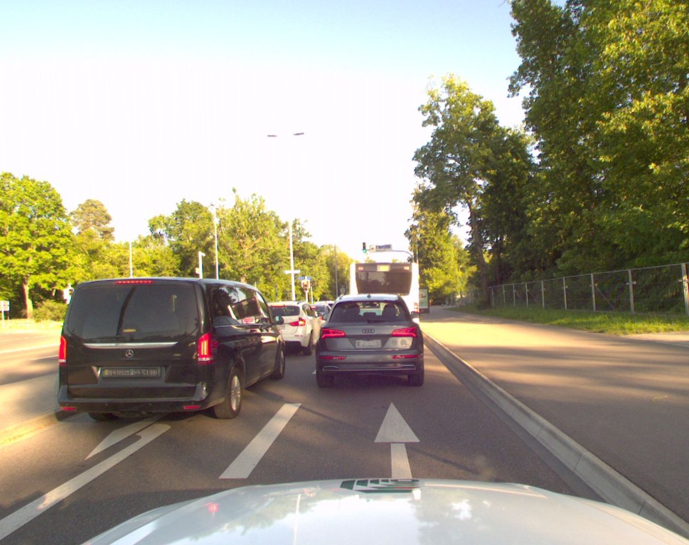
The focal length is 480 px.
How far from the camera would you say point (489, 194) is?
4028 cm

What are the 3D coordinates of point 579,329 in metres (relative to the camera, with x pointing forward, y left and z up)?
(15.52, -7.84, -1.88)

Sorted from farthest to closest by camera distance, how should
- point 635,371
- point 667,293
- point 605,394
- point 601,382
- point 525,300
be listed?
1. point 525,300
2. point 667,293
3. point 635,371
4. point 601,382
5. point 605,394

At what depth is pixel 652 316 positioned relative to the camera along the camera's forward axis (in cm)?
1649

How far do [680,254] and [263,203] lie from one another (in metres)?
60.7

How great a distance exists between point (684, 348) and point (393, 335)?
6582 millimetres

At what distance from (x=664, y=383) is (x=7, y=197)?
267 ft

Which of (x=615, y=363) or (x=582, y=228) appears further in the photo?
(x=582, y=228)

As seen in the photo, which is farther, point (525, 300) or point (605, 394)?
point (525, 300)

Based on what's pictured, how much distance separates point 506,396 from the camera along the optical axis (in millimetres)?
6490

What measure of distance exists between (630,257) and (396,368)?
19.3 meters

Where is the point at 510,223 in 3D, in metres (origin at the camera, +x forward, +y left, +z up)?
(39.20, -13.73, 3.96)

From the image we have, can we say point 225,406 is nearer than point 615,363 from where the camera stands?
Yes

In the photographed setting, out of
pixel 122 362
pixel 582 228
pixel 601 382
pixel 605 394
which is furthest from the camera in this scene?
pixel 582 228

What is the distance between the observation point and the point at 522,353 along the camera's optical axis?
10482mm

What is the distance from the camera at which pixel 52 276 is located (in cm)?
7140

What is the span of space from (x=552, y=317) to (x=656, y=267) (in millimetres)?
4416

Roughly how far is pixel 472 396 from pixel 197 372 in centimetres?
412

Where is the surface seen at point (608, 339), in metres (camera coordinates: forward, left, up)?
(12.20, -6.95, -1.74)

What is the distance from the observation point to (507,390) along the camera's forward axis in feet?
22.3

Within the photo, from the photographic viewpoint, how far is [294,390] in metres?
8.23

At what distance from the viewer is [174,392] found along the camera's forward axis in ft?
18.3

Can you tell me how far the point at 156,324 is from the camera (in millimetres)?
5673
